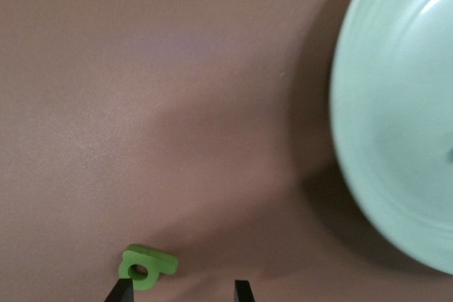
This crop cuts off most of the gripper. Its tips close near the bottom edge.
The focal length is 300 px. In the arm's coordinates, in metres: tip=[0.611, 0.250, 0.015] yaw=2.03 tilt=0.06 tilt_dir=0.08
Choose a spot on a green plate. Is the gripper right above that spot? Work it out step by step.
Green plate: pixel (391, 102)
Spot straight below the gripper: (187, 277)
Offset right in the picture: about 0.110 m
Offset up in the picture: about 0.102 m
Picture right, in the arm's axes = (cos(yaw), sin(yaw)) = (cos(2.03), sin(2.03)) = (-0.443, 0.896)
Picture up, in the arm's axes = (-sin(yaw), cos(yaw)) = (-0.896, -0.443)
Move = offset right * picture right + offset up * picture up = 0.110 * (-0.443, 0.896) + 0.102 * (-0.896, -0.443) = (-0.140, 0.053) m
New position = tip + move = (0.611, 0.250) + (-0.140, 0.053) = (0.471, 0.303) m
Distance to move = sqrt((-0.140)^2 + 0.053^2) = 0.150 m
Lined up (within 0.02 m)? 0.150 >= 0.02, so no
